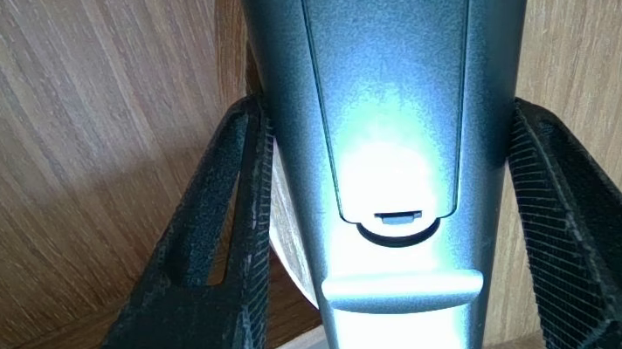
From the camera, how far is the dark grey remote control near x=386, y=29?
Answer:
3.3 inches.
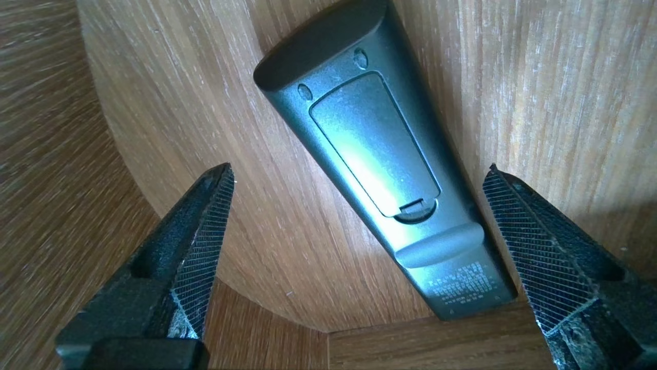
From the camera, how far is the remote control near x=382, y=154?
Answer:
4.5 inches.
